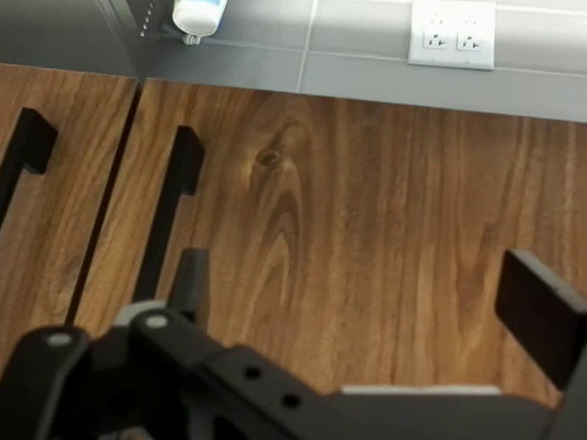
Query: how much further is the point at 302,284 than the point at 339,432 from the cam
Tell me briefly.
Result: About 24.9 cm.
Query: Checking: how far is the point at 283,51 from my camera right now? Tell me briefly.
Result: Depth: 77.5 cm.
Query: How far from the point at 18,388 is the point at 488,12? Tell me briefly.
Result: Approximately 83.0 cm.
